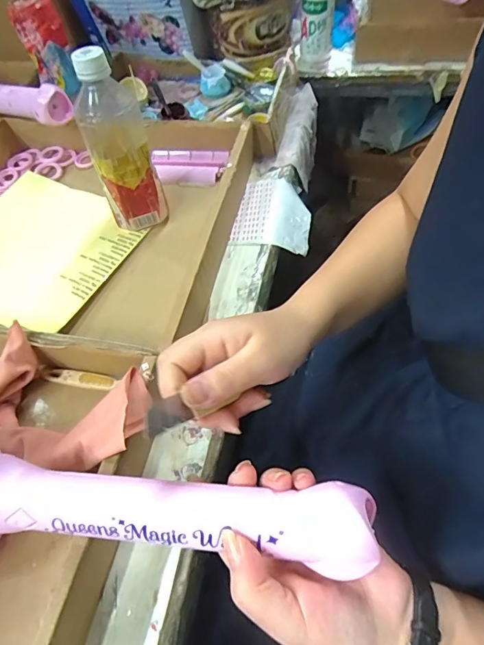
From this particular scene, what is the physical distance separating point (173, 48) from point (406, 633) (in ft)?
2.503

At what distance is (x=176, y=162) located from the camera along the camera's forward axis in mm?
579

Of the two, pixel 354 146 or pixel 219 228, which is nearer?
pixel 219 228

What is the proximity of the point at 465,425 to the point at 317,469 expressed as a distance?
18.3 cm

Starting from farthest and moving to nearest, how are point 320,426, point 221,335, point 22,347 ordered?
1. point 320,426
2. point 22,347
3. point 221,335

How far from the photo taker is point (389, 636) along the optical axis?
22.2 cm

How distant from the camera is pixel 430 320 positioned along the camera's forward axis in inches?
10.80

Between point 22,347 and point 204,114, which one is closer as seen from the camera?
point 22,347

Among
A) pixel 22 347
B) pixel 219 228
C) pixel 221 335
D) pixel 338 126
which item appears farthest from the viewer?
pixel 338 126

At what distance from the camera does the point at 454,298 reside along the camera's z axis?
0.813ft

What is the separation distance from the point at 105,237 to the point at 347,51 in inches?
21.11

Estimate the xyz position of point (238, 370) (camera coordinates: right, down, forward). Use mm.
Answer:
(-2, 29, 261)

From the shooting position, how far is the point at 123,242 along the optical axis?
507 mm

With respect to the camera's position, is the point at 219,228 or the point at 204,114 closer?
the point at 219,228

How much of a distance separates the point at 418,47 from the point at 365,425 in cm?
58.0

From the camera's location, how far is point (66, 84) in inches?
24.44

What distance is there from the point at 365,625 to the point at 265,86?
65.7 centimetres

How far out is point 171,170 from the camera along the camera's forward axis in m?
0.573

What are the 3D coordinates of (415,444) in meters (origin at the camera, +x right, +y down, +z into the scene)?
(0.134, 0.094, 0.330)

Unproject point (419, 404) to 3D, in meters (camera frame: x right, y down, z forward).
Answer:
(0.141, 0.065, 0.341)

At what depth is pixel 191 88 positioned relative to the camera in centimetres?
70.2

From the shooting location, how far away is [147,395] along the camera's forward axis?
0.343 meters

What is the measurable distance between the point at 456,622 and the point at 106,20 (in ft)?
2.695
